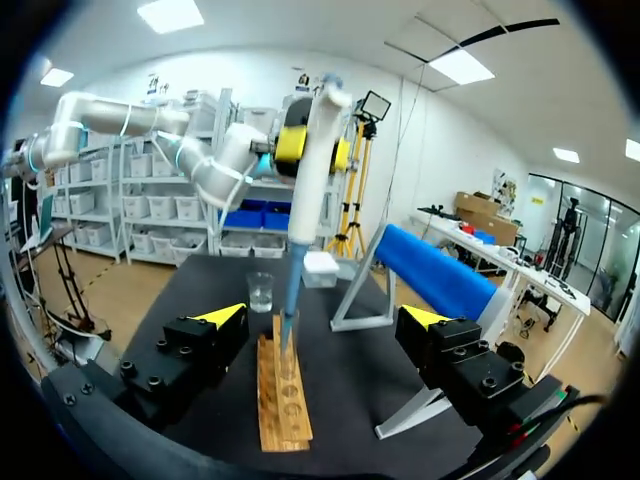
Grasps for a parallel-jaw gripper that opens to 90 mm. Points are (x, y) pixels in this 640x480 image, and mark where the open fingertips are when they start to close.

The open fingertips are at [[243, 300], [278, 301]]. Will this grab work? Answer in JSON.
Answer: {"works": false, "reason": "slips"}

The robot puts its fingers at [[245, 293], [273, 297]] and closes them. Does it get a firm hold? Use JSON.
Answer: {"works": true}

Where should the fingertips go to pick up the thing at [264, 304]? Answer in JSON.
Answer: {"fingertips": [[243, 294], [277, 294]]}

